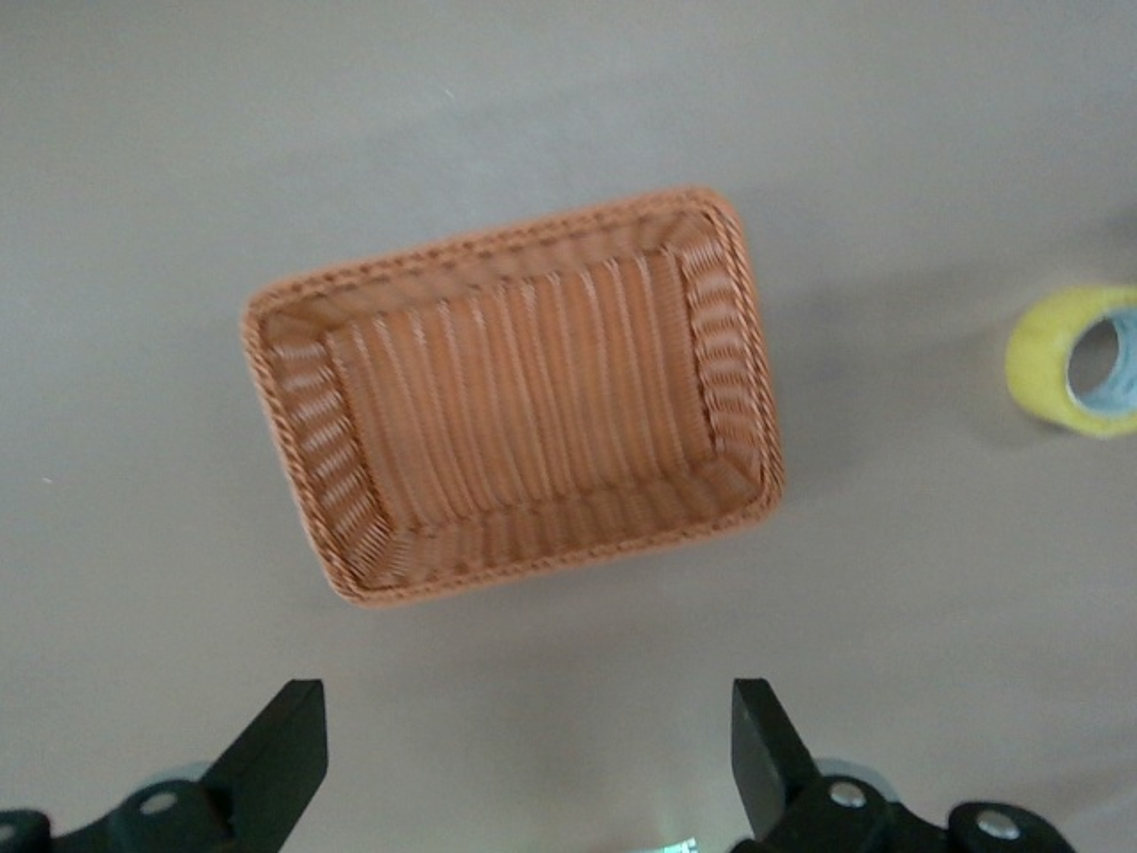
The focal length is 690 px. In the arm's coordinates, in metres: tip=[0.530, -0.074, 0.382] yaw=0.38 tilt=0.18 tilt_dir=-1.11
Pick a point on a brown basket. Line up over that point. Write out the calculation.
Brown basket: at (530, 398)
Where the gripper would land: (552, 385)
Gap right in the image ≈ -0.017 m
Gap up in the image ≈ -0.010 m
Image right, in the arm's axes = (cos(yaw), sin(yaw)) = (cos(0.38), sin(0.38)) = (0.929, 0.371)
Image up, in the arm's axes = (-sin(yaw), cos(yaw)) = (-0.371, 0.929)
Move = gap right · image right + gap up · image up = -0.017 · (0.929, 0.371) + (-0.010) · (-0.371, 0.929) = (-0.012, -0.016) m
Target = tip + move = (0.530, -0.074) + (-0.012, -0.016) = (0.518, -0.090) m
Distance to move = √((-0.012)² + (-0.016)²) = 0.02000 m
Lined up to begin with (within 0.02 m)? 0.02000 ≥ 0.02, so no
